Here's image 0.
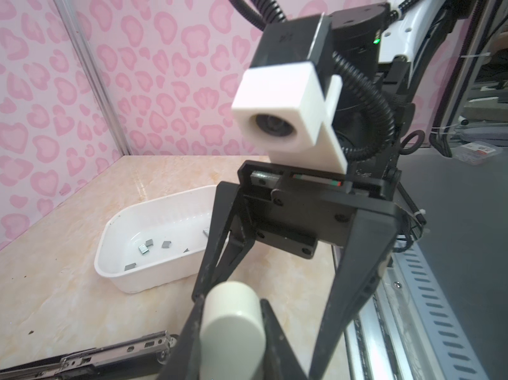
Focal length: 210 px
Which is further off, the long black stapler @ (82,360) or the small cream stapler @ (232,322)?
The long black stapler.
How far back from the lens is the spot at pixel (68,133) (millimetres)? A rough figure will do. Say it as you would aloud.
Six hundred millimetres.
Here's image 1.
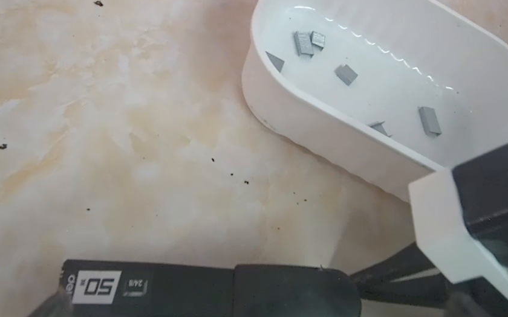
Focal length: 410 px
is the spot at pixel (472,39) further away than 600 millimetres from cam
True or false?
False.
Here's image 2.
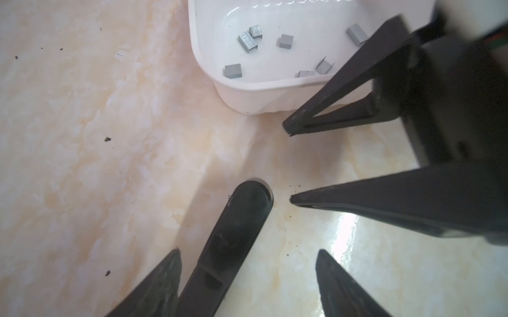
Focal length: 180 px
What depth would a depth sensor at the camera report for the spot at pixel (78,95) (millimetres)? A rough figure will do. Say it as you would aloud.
Two hundred seven millimetres.
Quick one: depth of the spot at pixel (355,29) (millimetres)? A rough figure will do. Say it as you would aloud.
Two hundred twelve millimetres.
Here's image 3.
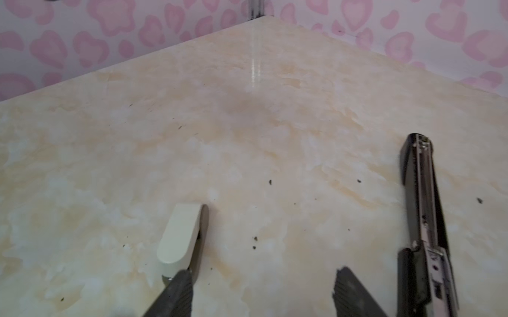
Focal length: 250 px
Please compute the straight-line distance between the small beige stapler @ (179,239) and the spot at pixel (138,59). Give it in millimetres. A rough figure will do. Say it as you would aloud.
Three hundred ninety-six millimetres.
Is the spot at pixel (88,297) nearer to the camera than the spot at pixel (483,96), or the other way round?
The spot at pixel (88,297).
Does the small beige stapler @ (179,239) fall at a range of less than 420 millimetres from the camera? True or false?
True.
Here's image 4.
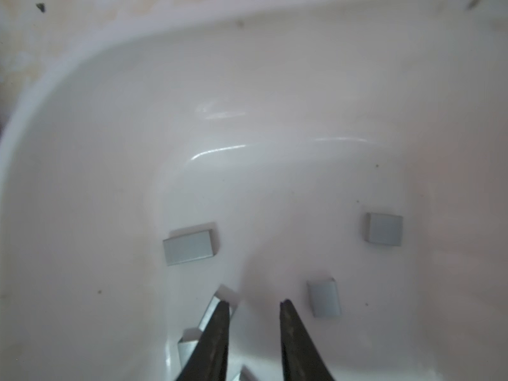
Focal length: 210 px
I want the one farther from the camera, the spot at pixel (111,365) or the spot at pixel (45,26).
The spot at pixel (45,26).
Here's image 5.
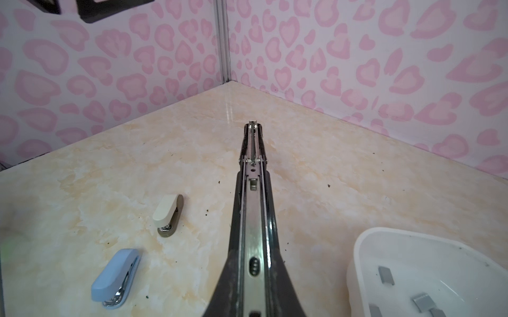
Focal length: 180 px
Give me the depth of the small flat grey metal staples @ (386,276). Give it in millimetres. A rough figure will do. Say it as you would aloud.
Two hundred thirty-nine millimetres.
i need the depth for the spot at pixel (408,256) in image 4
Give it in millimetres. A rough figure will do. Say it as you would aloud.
One hundred millimetres.
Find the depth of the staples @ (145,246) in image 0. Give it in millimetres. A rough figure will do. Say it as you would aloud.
Four hundred four millimetres.
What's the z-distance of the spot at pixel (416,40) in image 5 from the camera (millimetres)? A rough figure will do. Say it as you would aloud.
Three hundred ninety-two millimetres.
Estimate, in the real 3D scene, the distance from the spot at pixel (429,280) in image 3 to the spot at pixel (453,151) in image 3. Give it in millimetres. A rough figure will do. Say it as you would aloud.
Two hundred four millimetres.
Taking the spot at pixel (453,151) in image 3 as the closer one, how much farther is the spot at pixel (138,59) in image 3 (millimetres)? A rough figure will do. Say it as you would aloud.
One hundred fifty-eight millimetres.
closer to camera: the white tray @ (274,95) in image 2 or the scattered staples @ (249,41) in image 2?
The white tray.
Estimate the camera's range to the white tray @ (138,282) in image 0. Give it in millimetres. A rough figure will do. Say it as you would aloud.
Three hundred fourteen millimetres.
